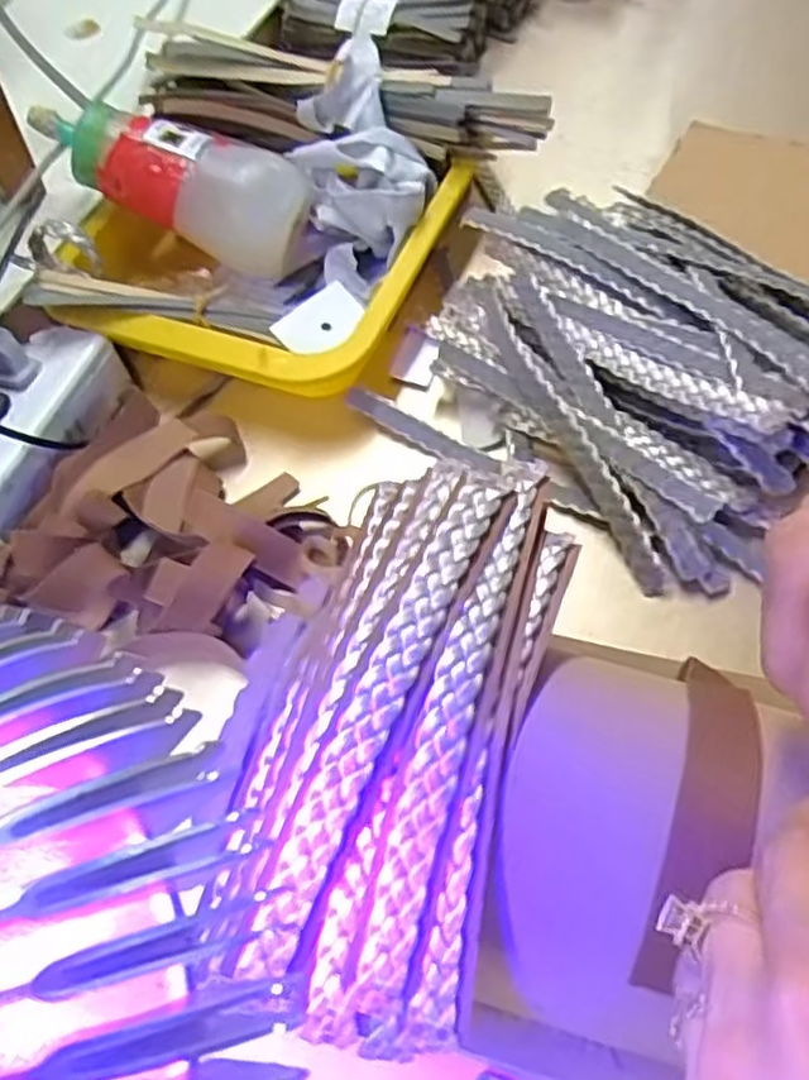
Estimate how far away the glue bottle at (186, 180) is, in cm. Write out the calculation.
Edges: (27, 124), (308, 217)
True span ≈ 16.6 cm
Span in pixels = √((308 - 27)² + (217 - 124)²) = 296 px
Focal length ≈ 860 px
Distance = focal length × true span / span in pixels = 860 × 16.6 / 296 = 48.2 cm
